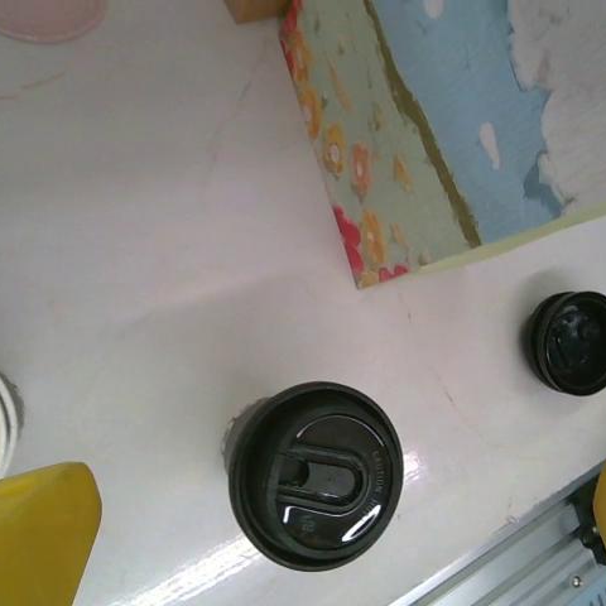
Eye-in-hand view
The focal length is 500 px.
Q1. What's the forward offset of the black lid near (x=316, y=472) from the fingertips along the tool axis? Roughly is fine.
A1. 0.10m

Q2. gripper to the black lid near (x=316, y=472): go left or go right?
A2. left

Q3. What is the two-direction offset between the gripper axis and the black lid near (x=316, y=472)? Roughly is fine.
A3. left: 0.01m and down: 0.10m

